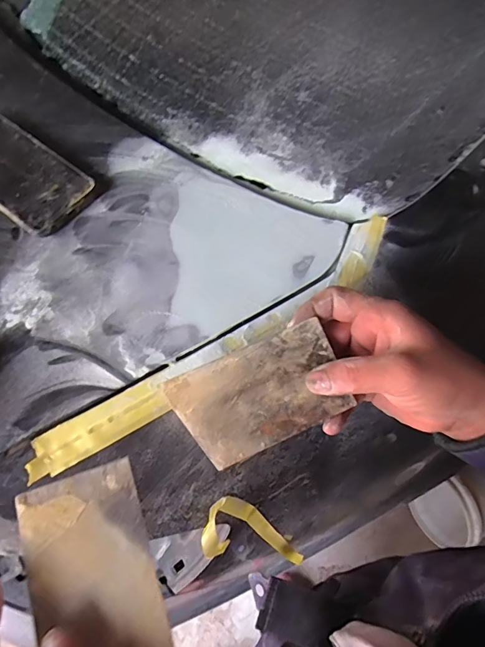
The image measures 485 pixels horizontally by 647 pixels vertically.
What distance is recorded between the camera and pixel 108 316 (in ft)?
1.171

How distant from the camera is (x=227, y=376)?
0.314 metres

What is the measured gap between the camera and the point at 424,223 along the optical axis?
0.401 m

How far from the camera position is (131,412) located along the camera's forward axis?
0.334 meters

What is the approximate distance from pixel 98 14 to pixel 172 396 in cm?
49.2

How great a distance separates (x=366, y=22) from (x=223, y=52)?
0.500 feet

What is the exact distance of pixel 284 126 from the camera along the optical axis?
16.83 inches

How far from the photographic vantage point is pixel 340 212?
413 millimetres

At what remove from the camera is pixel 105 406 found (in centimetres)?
33.3

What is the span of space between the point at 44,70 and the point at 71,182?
0.652ft

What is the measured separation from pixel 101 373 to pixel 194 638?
1212mm

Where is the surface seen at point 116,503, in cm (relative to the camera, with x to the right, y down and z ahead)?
(-8.5, 12.1, 28.1)

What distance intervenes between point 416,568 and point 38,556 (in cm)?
25.3

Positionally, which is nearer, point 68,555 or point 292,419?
point 68,555

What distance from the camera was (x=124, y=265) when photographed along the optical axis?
14.76 inches

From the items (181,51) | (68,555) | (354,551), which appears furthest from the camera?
(354,551)

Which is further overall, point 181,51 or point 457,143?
point 181,51

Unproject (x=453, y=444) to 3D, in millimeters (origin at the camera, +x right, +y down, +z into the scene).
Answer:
(170, 98, 338)

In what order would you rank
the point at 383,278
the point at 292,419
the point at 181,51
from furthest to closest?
the point at 181,51
the point at 383,278
the point at 292,419

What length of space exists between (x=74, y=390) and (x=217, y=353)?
0.387 ft

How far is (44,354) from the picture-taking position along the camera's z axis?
344 millimetres

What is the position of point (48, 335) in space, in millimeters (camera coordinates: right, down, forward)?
(-162, 10, 349)

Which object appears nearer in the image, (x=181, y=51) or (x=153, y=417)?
(x=153, y=417)
